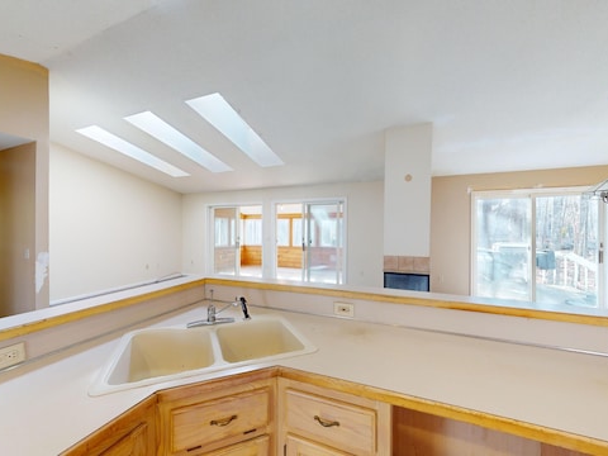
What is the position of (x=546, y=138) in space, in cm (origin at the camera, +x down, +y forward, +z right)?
(-100, 342, 271)

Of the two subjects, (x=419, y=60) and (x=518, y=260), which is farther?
(x=518, y=260)

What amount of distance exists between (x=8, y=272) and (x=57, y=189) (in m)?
2.01

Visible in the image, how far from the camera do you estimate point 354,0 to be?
1719mm

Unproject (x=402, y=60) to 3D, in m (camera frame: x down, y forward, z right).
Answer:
(-1.23, 2.20, 0.71)

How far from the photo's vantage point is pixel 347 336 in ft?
4.76

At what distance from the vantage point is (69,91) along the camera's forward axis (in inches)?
116

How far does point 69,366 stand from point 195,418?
21.4 inches

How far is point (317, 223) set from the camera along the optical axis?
6.03 m

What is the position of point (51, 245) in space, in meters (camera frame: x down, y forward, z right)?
(0.27, 4.54, -4.04)

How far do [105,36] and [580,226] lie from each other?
6.24 metres

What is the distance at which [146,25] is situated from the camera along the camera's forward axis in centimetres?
196

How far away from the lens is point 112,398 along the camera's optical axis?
0.88 m

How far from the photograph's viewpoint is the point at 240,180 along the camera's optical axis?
18.5 ft

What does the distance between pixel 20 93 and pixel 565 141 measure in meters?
5.68

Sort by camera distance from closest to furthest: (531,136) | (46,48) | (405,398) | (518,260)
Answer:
(405,398), (46,48), (531,136), (518,260)

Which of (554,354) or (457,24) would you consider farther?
(457,24)

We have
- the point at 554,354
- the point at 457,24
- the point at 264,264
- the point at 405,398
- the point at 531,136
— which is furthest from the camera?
the point at 264,264

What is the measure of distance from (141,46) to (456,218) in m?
4.94

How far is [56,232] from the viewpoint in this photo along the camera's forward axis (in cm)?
462

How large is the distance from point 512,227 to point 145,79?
549 centimetres

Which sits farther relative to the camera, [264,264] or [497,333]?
[264,264]

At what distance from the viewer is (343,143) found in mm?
3788
